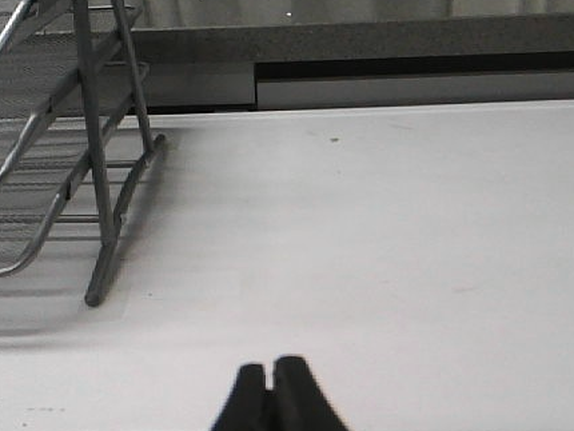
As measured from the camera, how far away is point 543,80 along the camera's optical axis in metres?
0.727

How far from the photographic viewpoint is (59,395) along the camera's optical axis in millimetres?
357

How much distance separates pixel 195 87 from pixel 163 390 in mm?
440

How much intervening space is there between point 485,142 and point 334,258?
0.834ft

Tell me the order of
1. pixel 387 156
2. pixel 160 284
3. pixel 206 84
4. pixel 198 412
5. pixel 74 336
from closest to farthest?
pixel 198 412 → pixel 74 336 → pixel 160 284 → pixel 387 156 → pixel 206 84

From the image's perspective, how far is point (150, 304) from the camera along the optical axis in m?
0.428

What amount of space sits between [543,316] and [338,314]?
0.125m

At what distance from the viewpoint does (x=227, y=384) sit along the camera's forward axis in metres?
0.363

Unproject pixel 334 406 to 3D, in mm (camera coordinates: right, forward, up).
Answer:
(25, 347, -101)

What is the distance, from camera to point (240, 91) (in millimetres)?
730

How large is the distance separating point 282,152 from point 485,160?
0.616 ft

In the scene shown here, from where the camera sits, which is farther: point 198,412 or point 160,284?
point 160,284

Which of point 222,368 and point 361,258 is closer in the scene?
point 222,368

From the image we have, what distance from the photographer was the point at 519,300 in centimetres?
42.3

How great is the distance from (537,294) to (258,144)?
31.9 cm

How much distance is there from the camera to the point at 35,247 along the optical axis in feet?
1.287

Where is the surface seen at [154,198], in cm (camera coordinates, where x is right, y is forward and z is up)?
(-11.4, 56.3, 1.5)

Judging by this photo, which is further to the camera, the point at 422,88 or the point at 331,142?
the point at 422,88

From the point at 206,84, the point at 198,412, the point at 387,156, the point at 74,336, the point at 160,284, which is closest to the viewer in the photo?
the point at 198,412

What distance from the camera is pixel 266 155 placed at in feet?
2.077

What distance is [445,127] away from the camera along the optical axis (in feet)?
2.225

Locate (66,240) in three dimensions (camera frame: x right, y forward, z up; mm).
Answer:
(-170, 502, -20)

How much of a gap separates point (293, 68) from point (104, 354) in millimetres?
434
